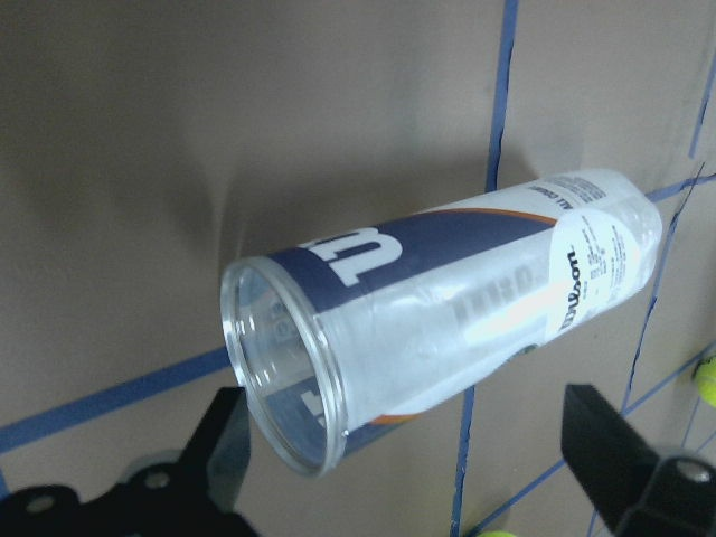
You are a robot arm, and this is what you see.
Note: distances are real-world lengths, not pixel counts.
Measure how far pixel (x=208, y=176) and pixel (x=576, y=234) are from each other.
Answer: Around 15 centimeters, point to point.
Depth of pixel (x=178, y=223) from the viewer?
Answer: I'd estimate 18 centimeters.
depth of pixel (x=377, y=333)
Answer: Estimated at 16 centimeters.
Does pixel (x=576, y=234) or pixel (x=104, y=344) sit farther from the camera?
Answer: My answer is pixel (x=576, y=234).
Which is nearer to the camera, would you say: pixel (x=208, y=176) or pixel (x=675, y=204)?
Answer: The nearer one is pixel (x=208, y=176).
Estimate depth: pixel (x=223, y=245).
Answer: I'd say 19 centimeters.
